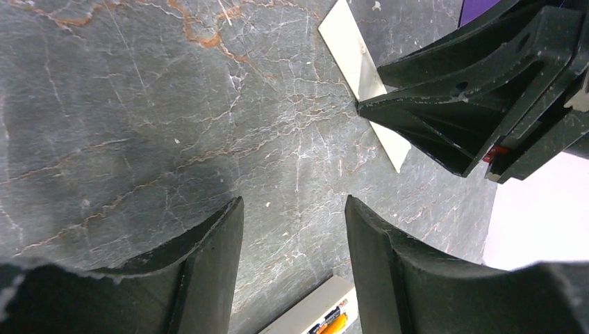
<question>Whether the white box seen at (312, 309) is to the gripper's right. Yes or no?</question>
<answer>Yes.</answer>
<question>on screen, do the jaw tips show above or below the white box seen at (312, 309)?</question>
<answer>Above.</answer>
